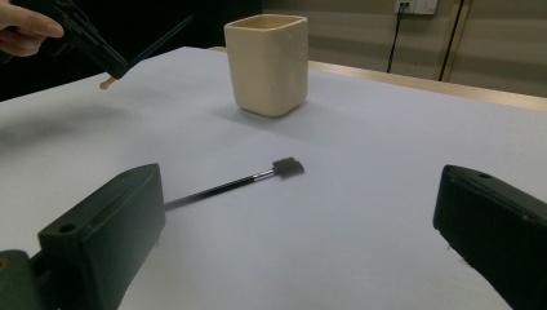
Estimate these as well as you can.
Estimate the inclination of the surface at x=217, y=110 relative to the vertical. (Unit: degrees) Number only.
90
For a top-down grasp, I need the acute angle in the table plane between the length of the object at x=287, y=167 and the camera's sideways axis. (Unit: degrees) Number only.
10
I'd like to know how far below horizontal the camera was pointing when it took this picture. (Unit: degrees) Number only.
35
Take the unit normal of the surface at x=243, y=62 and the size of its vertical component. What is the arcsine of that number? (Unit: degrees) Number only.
1
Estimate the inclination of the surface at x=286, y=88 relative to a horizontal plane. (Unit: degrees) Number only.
88
